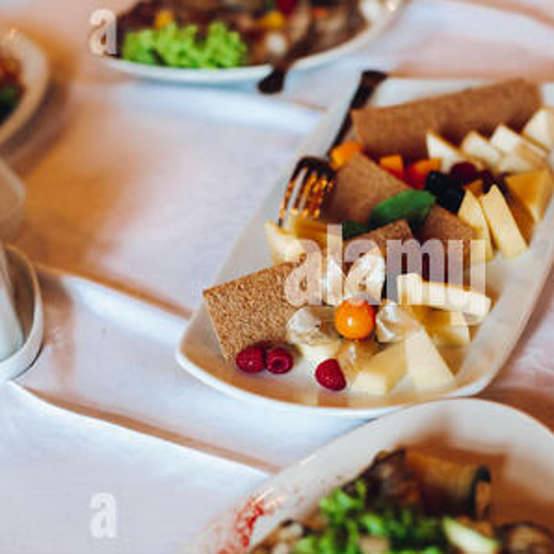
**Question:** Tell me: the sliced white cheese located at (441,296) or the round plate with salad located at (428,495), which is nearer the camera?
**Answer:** Looks like the round plate with salad.

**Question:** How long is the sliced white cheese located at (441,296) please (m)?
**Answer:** Estimated 0.060 m.

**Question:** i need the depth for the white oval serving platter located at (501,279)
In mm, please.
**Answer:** It's about 881 mm away.

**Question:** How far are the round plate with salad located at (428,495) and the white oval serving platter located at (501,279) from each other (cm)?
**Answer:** About 22.0 cm, straight-line.

